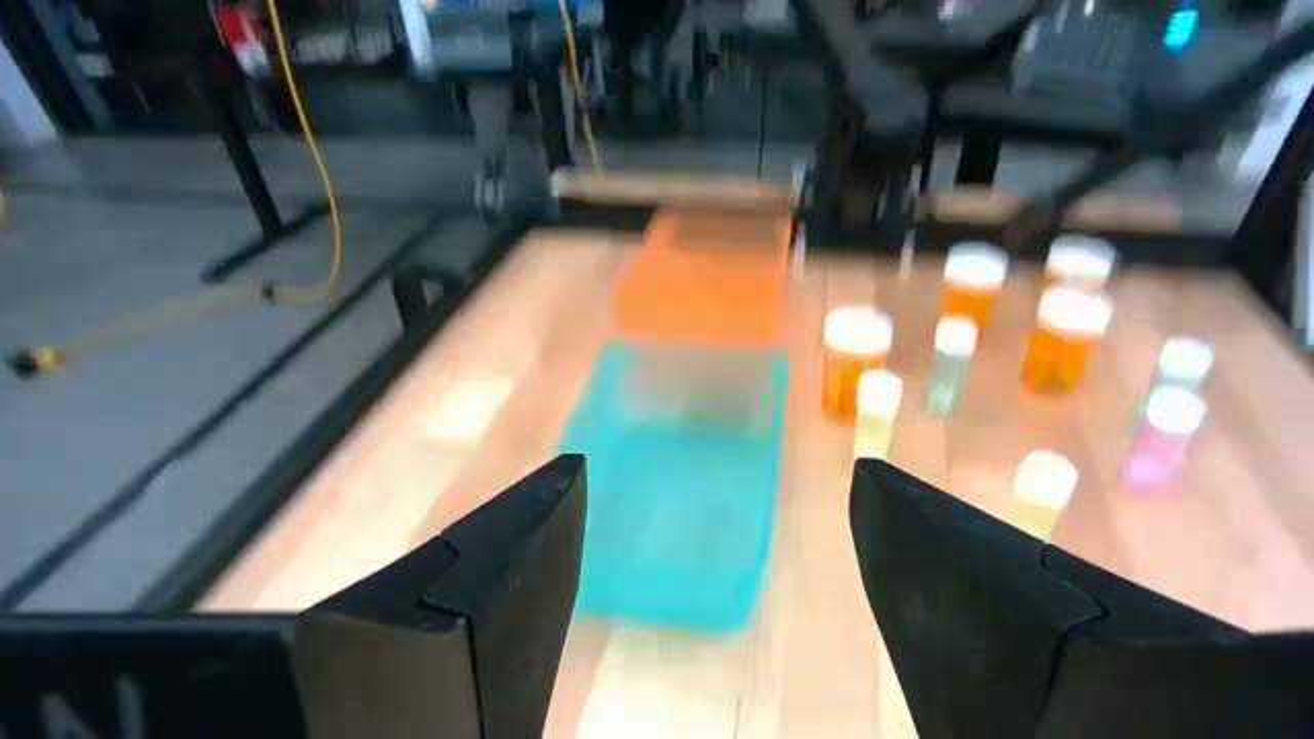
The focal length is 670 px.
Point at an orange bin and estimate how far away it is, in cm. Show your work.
Pixel: (701, 290)
Endpoints: (627, 269), (784, 281)
Span in the image = √((784 - 627)² + (281 - 269)²) = 157 px
Actual span ≈ 13.2 cm
Distance = focal length · actual span / span in the image = 670 · 13.2 / 157 = 56.3 cm
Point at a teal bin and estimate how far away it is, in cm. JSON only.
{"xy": [678, 423], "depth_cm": 49.3}
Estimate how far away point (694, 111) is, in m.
3.411
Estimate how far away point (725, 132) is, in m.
3.427
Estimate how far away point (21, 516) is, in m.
1.615
